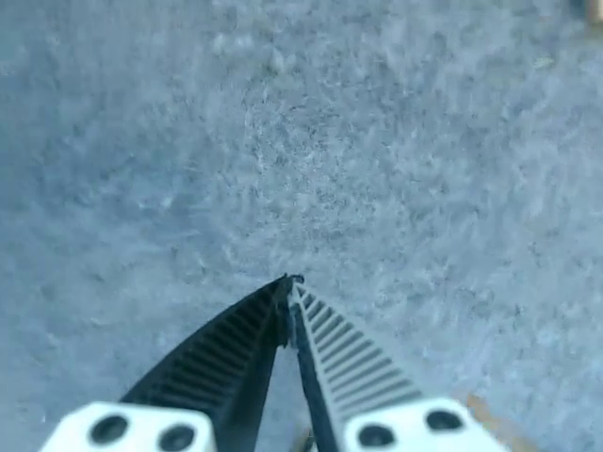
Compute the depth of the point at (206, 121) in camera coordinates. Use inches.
6.7 in
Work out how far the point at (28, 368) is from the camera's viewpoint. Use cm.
21.0 cm
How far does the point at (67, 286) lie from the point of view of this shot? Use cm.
19.7 cm
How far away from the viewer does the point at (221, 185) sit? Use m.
0.176 m
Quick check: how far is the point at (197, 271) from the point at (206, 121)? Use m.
0.064 m
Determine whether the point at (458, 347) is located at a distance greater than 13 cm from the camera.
Yes
